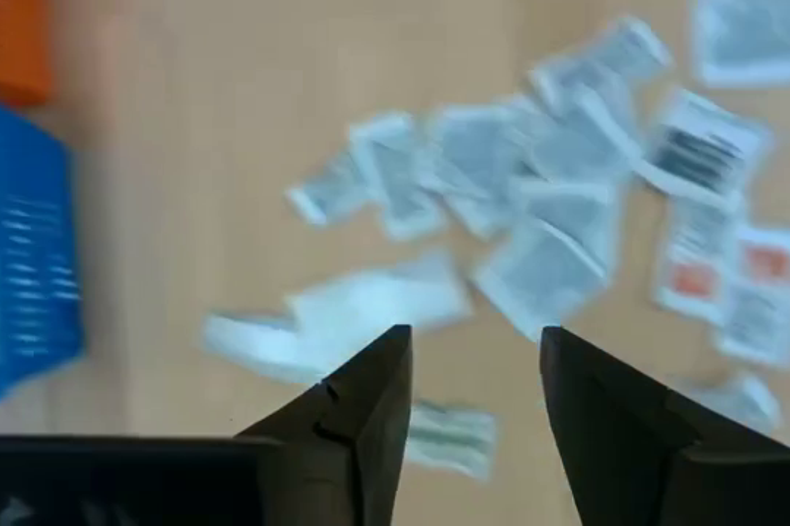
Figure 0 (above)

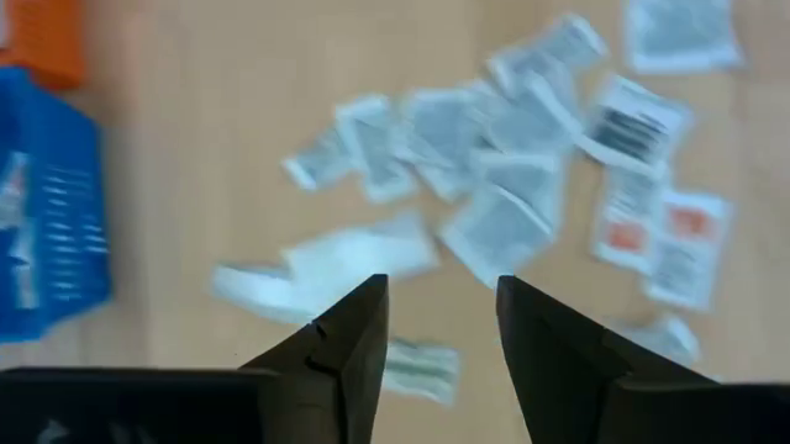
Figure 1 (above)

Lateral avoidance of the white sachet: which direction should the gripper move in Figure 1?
left
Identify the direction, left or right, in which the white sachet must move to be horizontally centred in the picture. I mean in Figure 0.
left
